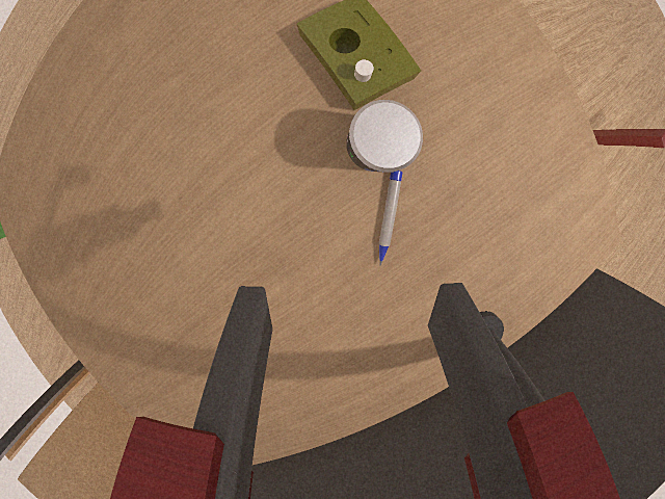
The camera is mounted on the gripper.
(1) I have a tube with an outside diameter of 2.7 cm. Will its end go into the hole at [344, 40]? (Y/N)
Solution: Y
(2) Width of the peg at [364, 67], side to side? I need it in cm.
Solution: ~2.1 cm
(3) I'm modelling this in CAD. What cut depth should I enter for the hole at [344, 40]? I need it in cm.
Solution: ~3.6 cm
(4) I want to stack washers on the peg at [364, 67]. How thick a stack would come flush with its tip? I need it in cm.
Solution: ~2.5 cm
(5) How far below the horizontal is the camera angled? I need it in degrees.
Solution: ~73 degrees
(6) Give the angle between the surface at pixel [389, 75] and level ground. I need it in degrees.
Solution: ~0 degrees
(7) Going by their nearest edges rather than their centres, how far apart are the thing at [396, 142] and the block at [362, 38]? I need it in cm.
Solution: ~1.7 cm
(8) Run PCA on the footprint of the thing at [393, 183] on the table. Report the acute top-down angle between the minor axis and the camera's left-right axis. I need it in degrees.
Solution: ~4 degrees
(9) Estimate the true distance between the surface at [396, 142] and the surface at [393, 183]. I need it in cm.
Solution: ~10.6 cm
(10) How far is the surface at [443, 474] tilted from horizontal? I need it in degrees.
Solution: ~90 degrees
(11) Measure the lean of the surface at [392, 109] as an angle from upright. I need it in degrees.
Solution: ~89 degrees
